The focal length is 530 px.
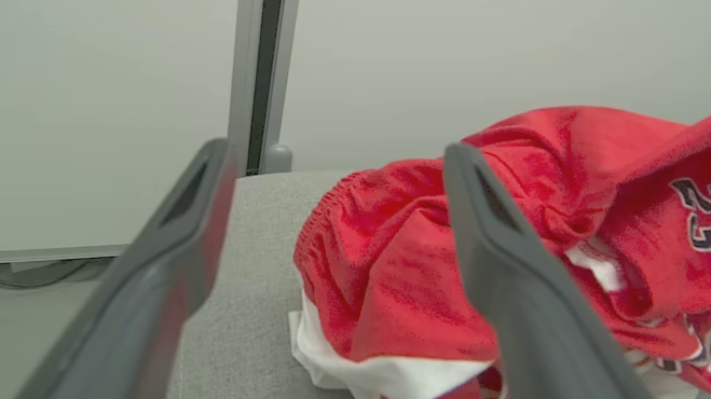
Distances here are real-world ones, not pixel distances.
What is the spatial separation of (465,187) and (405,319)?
0.123 metres

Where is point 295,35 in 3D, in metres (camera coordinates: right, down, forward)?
(-0.080, -0.216, 0.673)

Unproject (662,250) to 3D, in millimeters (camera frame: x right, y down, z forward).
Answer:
(129, 21, 226)

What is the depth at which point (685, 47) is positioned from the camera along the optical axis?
2.853 ft

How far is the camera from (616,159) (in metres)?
0.237

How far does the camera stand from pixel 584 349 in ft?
0.225

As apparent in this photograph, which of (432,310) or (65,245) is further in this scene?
(65,245)

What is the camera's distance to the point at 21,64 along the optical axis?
1.931 feet

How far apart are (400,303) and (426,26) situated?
1.908 feet

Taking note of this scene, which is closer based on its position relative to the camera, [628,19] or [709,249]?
[709,249]

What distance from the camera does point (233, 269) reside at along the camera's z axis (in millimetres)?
366

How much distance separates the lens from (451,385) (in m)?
0.200

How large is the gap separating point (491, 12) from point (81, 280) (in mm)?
727

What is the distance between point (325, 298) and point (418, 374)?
0.235 ft

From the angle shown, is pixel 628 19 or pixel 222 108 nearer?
pixel 222 108

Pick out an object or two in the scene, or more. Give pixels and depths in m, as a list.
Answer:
- clothing (391, 263): 0.220 m

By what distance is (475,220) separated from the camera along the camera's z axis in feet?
0.288

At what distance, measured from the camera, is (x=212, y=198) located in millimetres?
91
